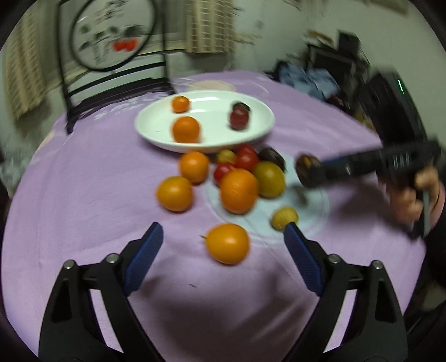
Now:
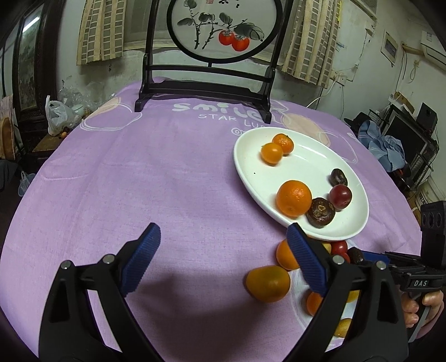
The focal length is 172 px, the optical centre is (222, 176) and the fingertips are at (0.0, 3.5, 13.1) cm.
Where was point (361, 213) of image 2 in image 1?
[266, 122]
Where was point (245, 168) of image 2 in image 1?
[149, 131]
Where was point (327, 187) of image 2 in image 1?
[227, 119]
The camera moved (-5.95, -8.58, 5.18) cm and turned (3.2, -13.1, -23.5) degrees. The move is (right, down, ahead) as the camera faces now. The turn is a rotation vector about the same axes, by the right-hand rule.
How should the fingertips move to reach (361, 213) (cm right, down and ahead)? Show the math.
Same point in image 1: (266, 122)
Lens distortion: too large to triangulate
Depth by eye ≈ 20.5 cm
Right of the camera ≈ 22.4 cm
Down from the camera ≈ 6.0 cm
From the fingertips = (right, down, depth) - fingertips = (22.4, 6.0, 20.5) - (0.0, 3.5, 13.1) = (22.4, 2.5, 7.4) cm
Between the fingers? no
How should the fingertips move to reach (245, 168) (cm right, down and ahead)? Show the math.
Same point in image 1: (149, 131)
Lens distortion: too large to triangulate
Depth by eye ≈ 25.0 cm
Right of the camera = (x - centre x) * depth / focal length = (245 - 222) * 25.0 / 172 = 3.3 cm
Down from the camera = (y - centre y) * depth / focal length = (168 - 176) * 25.0 / 172 = -1.2 cm
From the fingertips = (right, down, depth) - fingertips = (3.3, -1.2, 25.0) - (0.0, 3.5, 13.1) = (3.3, -4.7, 11.9) cm
Between the fingers? no
